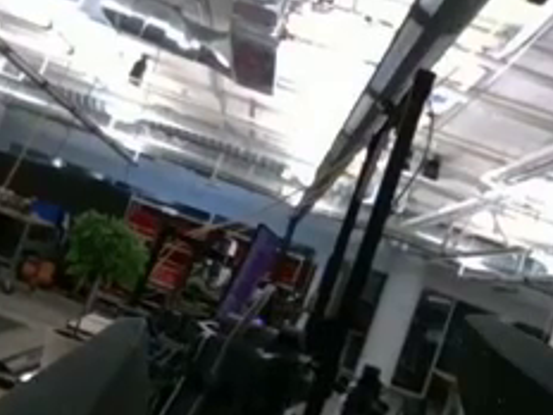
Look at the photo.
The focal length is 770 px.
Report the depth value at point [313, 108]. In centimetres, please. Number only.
579.5
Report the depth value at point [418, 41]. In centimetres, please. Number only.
287.5
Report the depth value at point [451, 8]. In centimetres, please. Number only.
254.1
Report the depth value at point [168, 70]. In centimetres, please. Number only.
588.3
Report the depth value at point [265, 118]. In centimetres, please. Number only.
584.7
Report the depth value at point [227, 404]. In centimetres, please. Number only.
49.7
